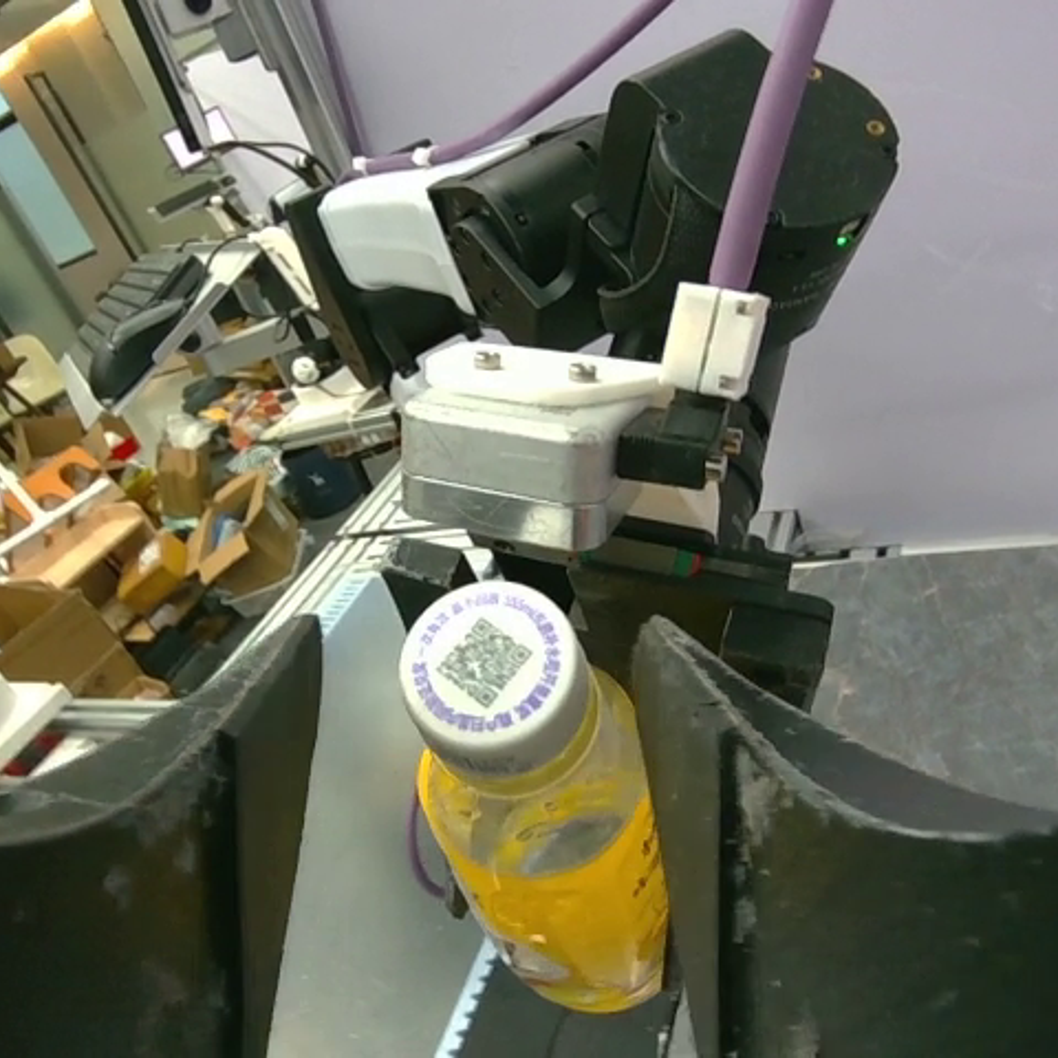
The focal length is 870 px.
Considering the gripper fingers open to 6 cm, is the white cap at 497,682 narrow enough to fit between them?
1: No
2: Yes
2
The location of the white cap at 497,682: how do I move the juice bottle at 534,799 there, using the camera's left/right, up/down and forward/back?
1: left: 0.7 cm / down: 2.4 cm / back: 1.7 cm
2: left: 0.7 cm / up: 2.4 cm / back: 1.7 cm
2
